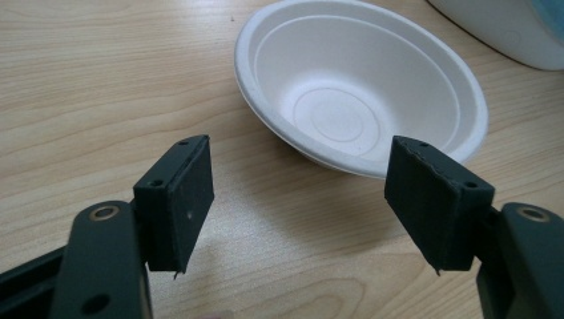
1. For this image, is the camera closer to the point at (401,35) or not, when compared with the point at (366,238)?
No
2. Please identify which of the point at (73,104) and the point at (64,173) is nearest the camera.
The point at (64,173)
3. Give the depth of the point at (97,105) relative to the camera.
0.163 m
4. Is the point at (21,235) less than 0.2 m out from the lens?
Yes
5. how far between the point at (366,238) and the point at (230,81)
0.128 m
6. Using depth, how far is the point at (401,35) from the point at (73,104)?
0.202 m
7. In this picture, how far from the camera is the point at (230,81)?
0.192 m
8. Judging from the image, how far is the point at (21,235) from the point at (64,173)?
0.031 m
